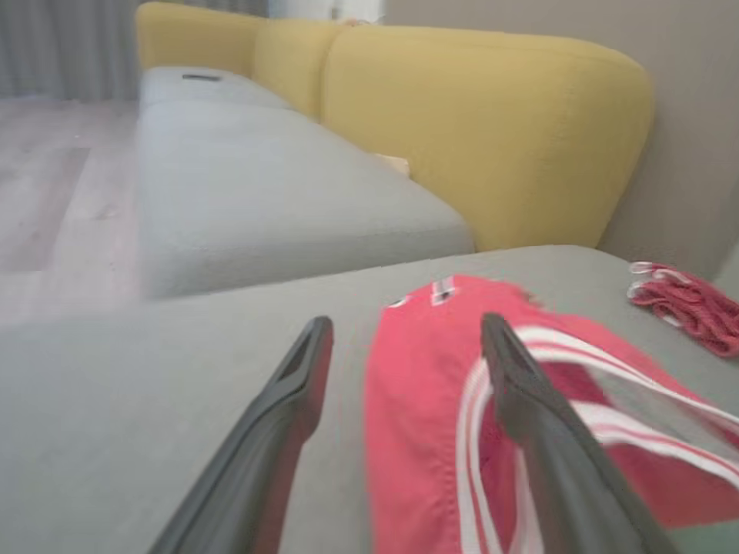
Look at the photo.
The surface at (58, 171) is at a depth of 1.6 meters.
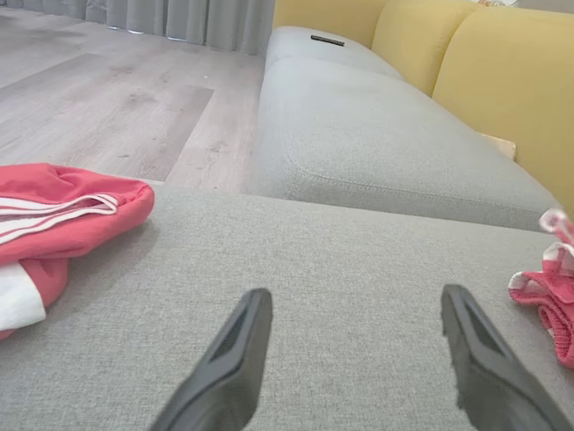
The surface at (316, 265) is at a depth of 0.3 meters.
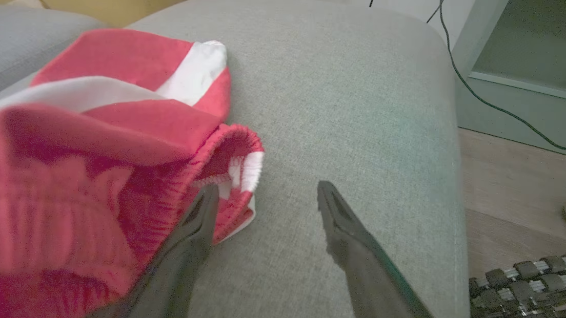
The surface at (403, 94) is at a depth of 0.3 meters.
